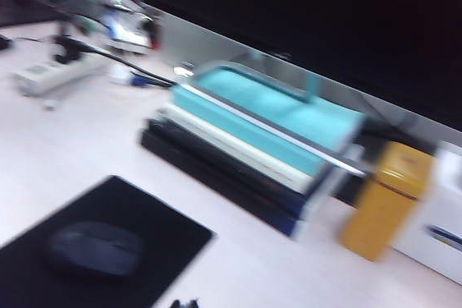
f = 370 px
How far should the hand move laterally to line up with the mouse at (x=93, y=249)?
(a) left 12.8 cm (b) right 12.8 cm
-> (a)
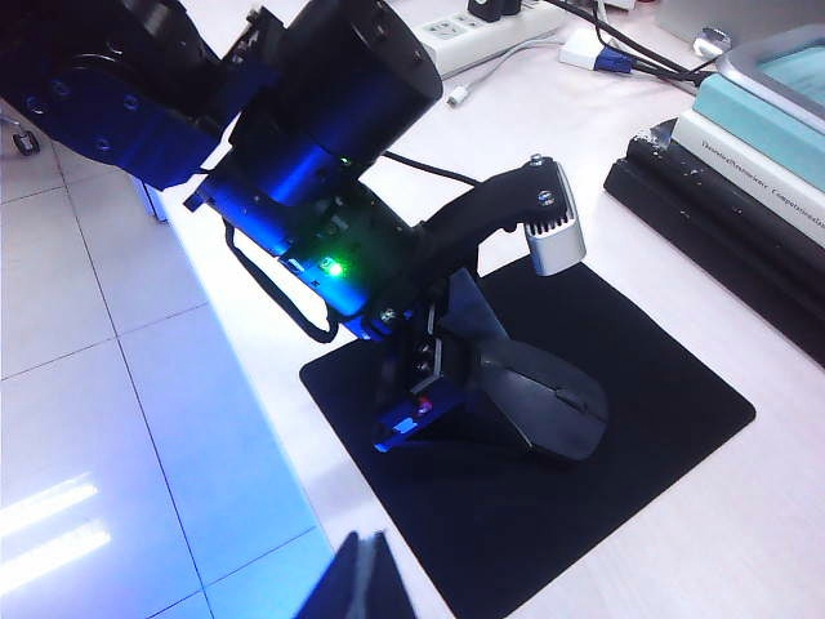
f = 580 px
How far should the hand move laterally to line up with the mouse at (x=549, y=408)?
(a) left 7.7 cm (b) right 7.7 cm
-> (b)
